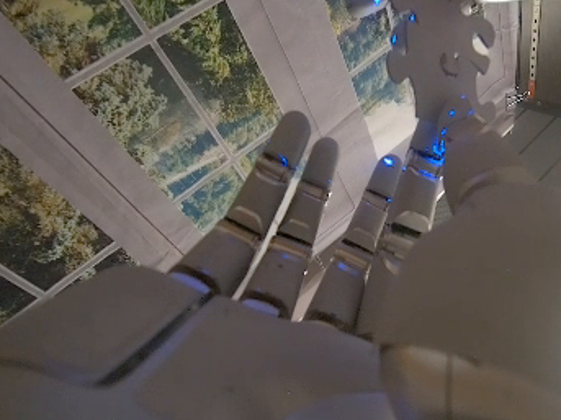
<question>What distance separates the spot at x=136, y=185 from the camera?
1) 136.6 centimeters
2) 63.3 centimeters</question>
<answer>2</answer>
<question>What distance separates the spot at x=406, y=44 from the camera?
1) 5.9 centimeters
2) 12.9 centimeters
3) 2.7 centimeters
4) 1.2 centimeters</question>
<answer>2</answer>
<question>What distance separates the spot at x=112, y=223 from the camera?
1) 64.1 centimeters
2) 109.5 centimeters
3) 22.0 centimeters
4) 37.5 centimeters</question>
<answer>1</answer>
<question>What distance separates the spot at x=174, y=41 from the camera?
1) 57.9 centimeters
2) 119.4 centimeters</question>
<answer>1</answer>
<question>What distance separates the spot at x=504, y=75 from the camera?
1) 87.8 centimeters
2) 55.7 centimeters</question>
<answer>1</answer>
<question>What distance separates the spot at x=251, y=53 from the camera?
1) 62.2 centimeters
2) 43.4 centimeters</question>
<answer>1</answer>
